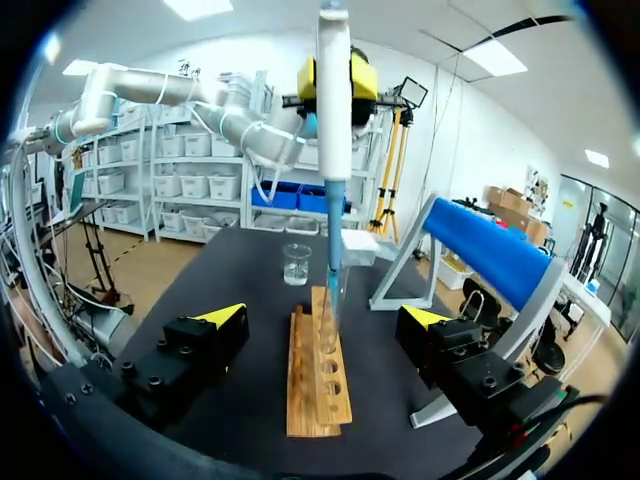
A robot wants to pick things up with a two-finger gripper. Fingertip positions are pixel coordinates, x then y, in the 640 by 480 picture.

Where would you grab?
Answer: [[278, 259], [313, 263]]

